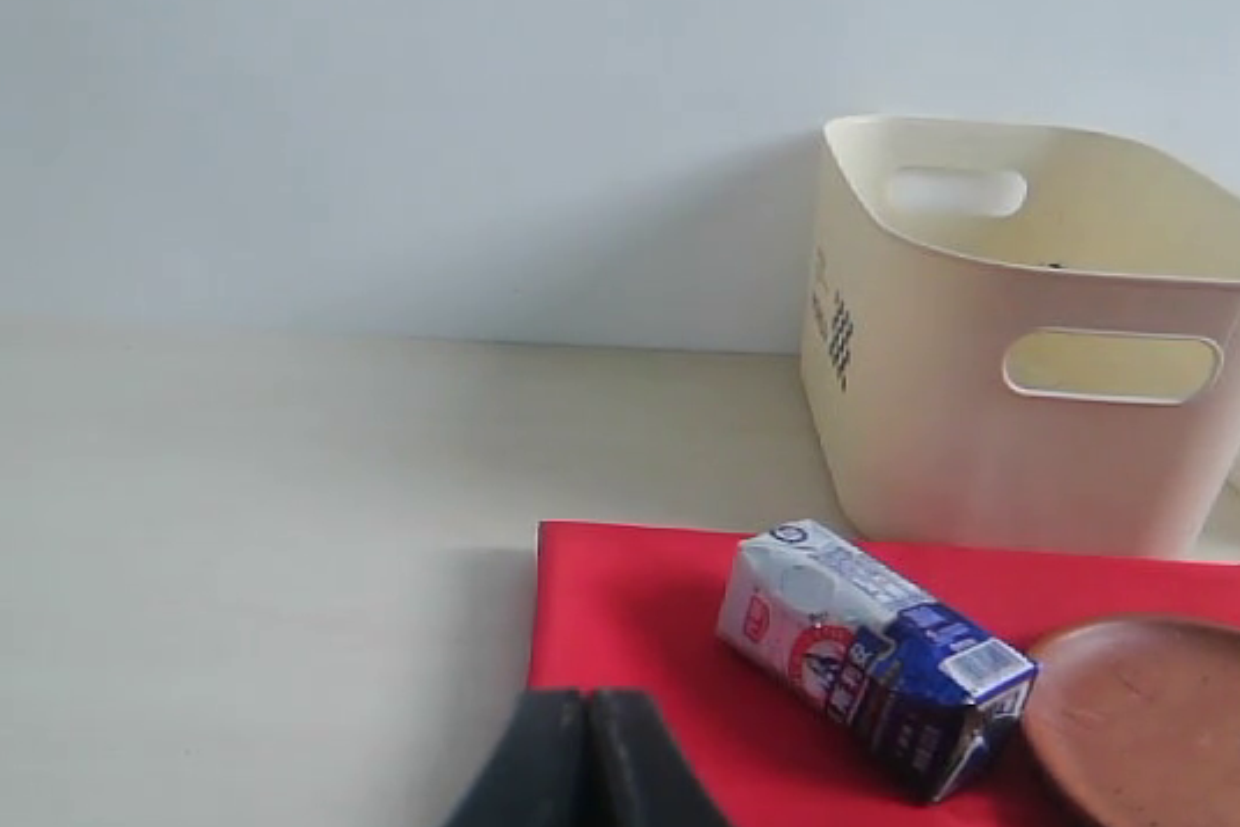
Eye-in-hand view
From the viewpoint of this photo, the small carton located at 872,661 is 0.372 m away.
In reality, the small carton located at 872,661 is 0.053 m wide.
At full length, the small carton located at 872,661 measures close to 0.106 m.
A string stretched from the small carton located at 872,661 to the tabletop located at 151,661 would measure 0.266 m.
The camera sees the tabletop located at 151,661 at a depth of 0.436 m.
